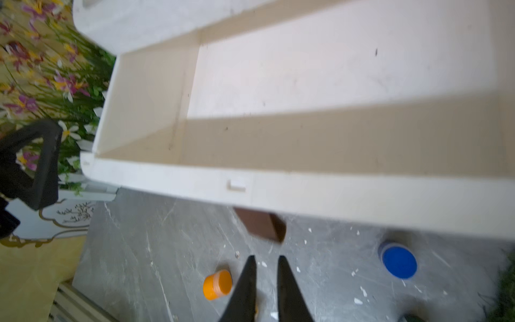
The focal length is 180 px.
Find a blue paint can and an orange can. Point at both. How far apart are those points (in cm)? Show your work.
Blue paint can: pixel (397, 257), depth ≈ 20.2 cm
Orange can: pixel (217, 287), depth ≈ 27.5 cm
Difference across the image ≈ 23.4 cm
Depth difference = 27.5 − 20.2 = 7.3 cm
Total distance = √(difference across the image² + depth difference²) = √(23.4² + 7.3²) = 24.5 cm
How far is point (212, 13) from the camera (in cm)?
9.7
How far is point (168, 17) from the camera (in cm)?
10.0
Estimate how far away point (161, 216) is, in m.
0.384
